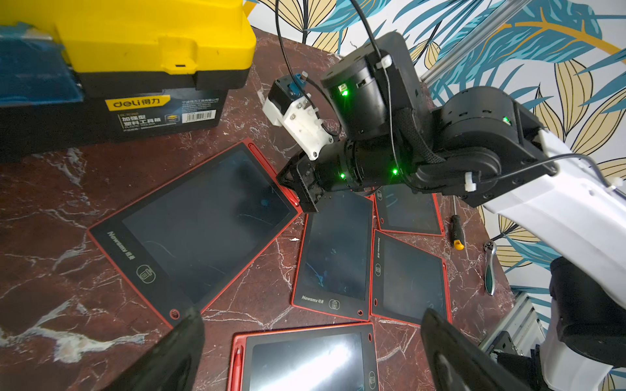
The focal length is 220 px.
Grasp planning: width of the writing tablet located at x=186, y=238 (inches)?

6

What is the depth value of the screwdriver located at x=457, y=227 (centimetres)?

56

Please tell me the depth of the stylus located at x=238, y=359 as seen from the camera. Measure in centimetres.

26

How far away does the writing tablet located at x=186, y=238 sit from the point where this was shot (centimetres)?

27

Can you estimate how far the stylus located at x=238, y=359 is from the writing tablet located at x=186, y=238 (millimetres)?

147

